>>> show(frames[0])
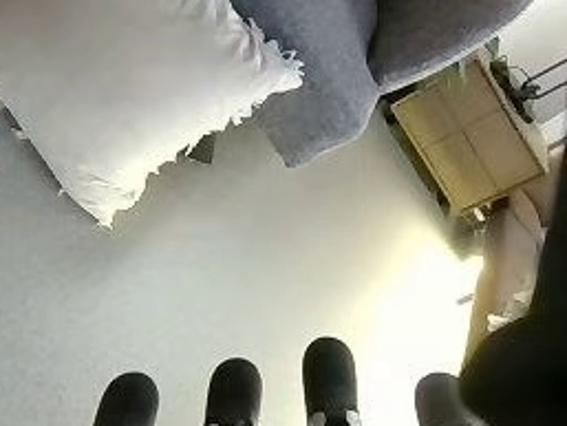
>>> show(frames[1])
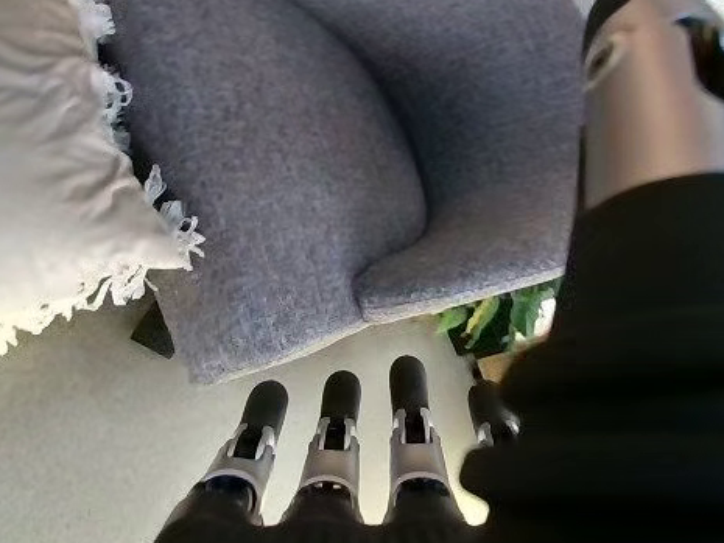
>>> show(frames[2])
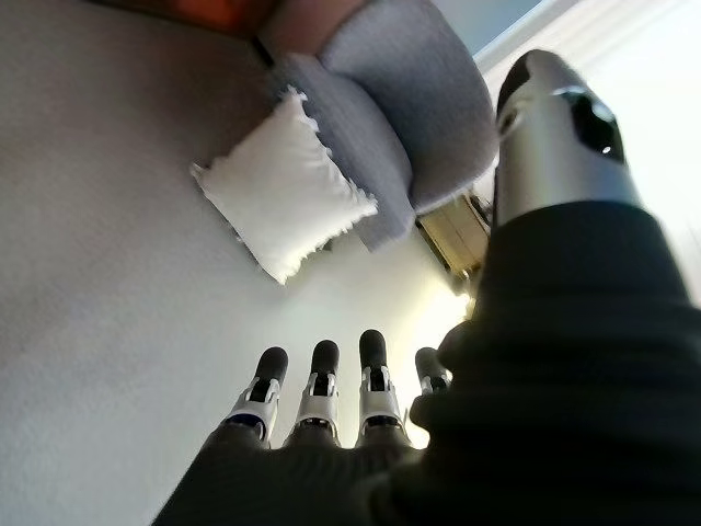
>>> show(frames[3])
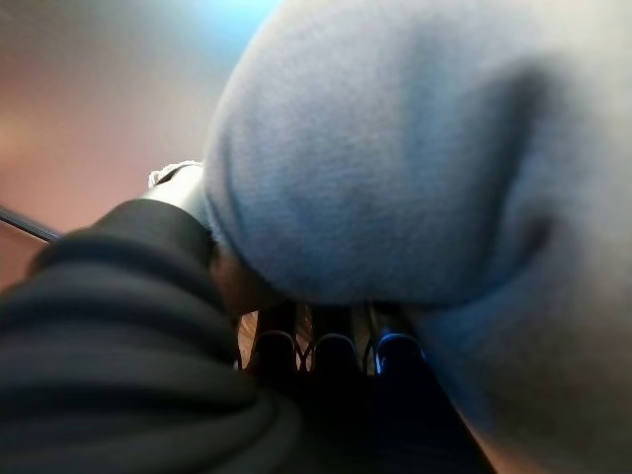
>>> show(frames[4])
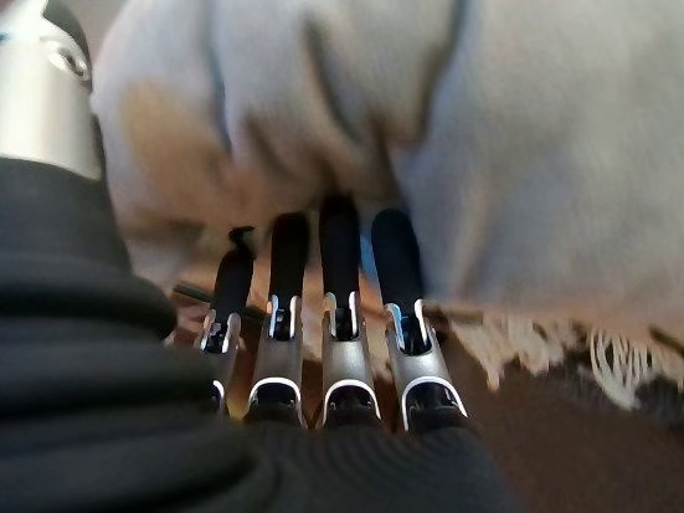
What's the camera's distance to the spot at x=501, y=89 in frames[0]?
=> 216.4cm.
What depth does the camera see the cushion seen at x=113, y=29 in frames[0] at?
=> 84.0cm.
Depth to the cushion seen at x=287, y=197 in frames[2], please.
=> 85.8cm.
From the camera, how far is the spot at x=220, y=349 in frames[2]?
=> 78.0cm.
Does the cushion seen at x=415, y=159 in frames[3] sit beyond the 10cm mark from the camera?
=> No.
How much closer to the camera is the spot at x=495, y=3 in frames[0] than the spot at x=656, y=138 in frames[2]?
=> 59.0cm.
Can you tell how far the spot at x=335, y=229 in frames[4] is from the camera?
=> 10.3cm.
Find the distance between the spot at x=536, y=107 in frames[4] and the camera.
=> 7.8cm.
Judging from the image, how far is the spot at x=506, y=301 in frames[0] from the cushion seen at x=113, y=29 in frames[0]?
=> 128.9cm.
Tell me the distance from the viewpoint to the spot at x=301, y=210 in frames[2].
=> 86.8cm.
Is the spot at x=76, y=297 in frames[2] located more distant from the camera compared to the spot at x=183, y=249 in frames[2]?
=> No.
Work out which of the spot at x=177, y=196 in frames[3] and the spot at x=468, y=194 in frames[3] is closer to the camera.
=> The spot at x=468, y=194 in frames[3].
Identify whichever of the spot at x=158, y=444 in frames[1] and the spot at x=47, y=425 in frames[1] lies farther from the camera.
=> The spot at x=158, y=444 in frames[1].
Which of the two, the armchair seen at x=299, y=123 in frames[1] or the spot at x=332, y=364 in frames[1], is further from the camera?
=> The spot at x=332, y=364 in frames[1].
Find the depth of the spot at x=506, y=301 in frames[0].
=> 174.9cm.
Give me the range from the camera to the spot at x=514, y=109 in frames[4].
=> 7.8cm.
